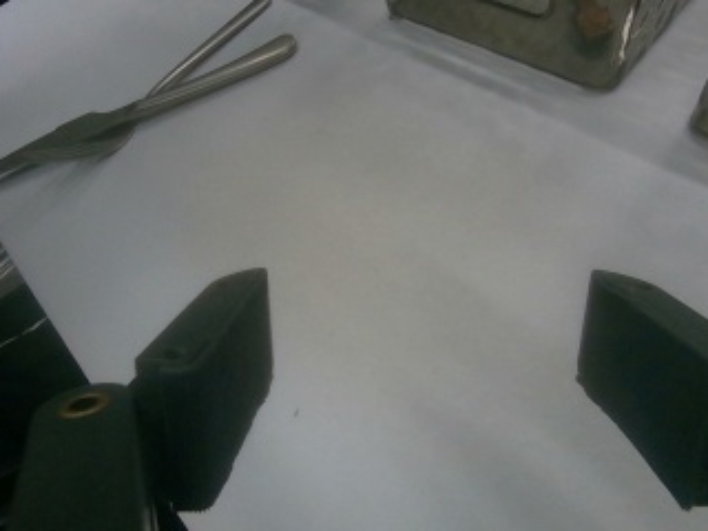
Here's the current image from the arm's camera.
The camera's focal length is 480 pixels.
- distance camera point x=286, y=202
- approx. 0.250 m
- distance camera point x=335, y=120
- approx. 0.269 m
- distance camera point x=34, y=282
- approx. 0.271 m
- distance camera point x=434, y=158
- approx. 0.238 m
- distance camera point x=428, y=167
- approx. 0.237 m
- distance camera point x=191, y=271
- approx. 0.245 m
